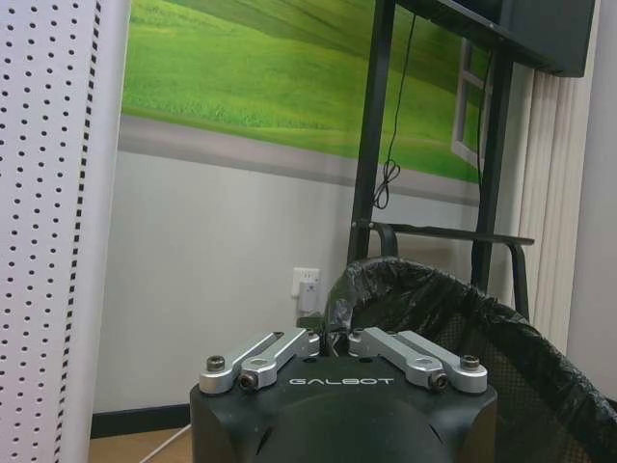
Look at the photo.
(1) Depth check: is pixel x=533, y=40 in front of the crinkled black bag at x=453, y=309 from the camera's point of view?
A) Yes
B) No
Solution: B
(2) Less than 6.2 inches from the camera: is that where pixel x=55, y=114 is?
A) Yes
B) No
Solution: B
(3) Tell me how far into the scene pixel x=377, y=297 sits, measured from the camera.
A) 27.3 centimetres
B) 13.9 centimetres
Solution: A
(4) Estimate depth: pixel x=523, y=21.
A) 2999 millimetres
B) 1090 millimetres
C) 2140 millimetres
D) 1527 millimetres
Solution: B
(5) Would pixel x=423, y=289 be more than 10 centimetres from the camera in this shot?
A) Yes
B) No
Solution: A
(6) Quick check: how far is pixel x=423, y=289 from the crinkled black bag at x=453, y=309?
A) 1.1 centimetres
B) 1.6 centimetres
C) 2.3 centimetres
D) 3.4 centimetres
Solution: D
